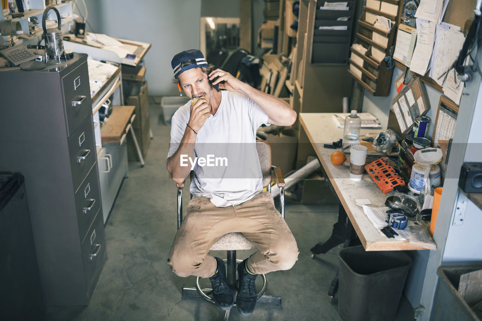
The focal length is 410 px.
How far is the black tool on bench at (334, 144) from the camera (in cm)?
241.8
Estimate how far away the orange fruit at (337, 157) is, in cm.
218.8
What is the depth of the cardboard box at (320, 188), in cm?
320.7
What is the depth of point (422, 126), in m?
2.137
